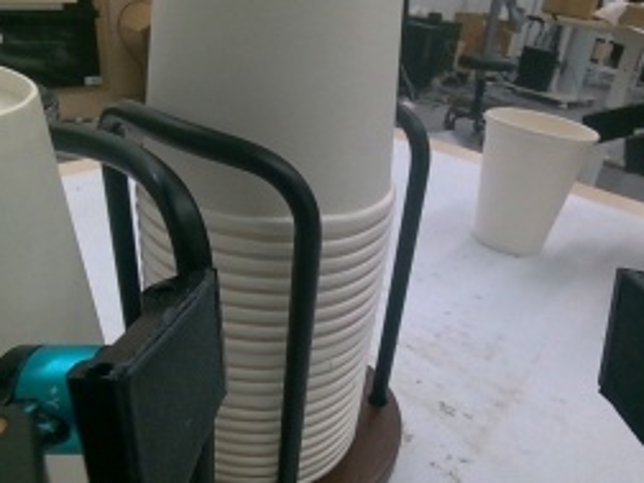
What's the biggest dimension of the white paper cup at (535, 149)?

0.104m

distance camera the white paper cup at (535, 149)

0.365m

More than 0.03m wide: is that true of the white paper cup at (535, 149)? Reply YES or NO.

YES

